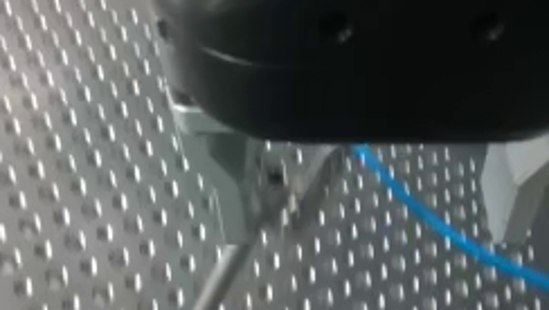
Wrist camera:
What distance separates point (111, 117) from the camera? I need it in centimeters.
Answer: 37.1 centimeters
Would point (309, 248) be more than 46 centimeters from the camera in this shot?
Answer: no
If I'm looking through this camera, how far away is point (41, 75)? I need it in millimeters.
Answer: 375 millimeters
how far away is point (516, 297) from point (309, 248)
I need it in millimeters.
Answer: 132 millimeters
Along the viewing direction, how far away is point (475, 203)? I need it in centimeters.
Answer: 43.3 centimeters
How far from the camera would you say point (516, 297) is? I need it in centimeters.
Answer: 38.9 centimeters
